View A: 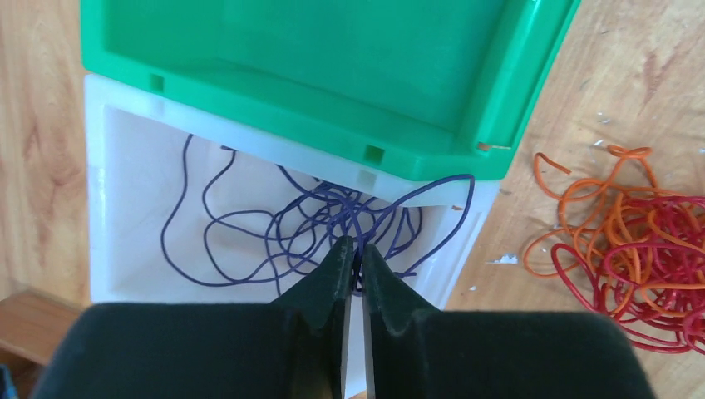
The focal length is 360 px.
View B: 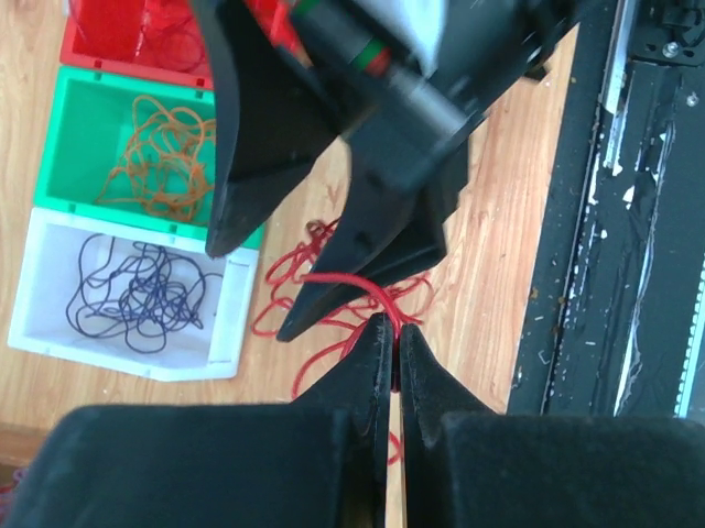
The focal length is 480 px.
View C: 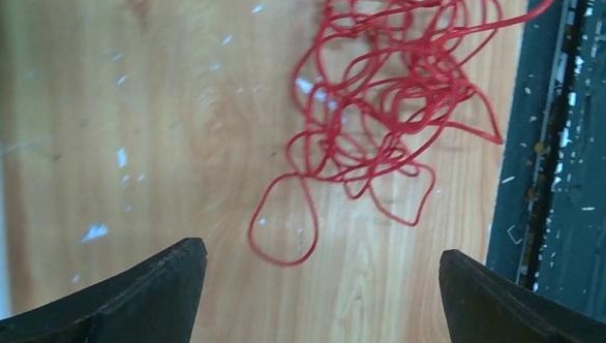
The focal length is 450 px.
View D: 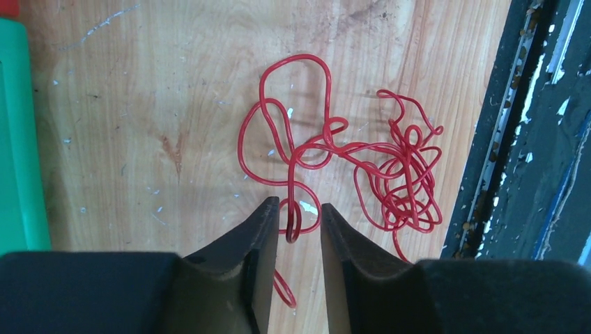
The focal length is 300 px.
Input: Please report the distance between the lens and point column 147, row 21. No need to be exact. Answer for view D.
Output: about 15 cm
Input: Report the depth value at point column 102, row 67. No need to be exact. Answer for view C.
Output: about 22 cm
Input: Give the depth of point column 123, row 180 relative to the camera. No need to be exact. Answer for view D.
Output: about 17 cm
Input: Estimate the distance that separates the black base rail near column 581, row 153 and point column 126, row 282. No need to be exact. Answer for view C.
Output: about 27 cm
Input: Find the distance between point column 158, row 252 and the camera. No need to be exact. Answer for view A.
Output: about 21 cm
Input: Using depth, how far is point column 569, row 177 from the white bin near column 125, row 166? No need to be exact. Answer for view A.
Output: about 22 cm
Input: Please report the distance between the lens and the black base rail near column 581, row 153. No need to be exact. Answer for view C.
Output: about 27 cm
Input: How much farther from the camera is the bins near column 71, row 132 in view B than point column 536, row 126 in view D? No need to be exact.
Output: 20 cm
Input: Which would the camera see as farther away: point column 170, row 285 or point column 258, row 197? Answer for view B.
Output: point column 170, row 285
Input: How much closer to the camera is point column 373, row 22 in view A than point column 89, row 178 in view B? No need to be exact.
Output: 28 cm
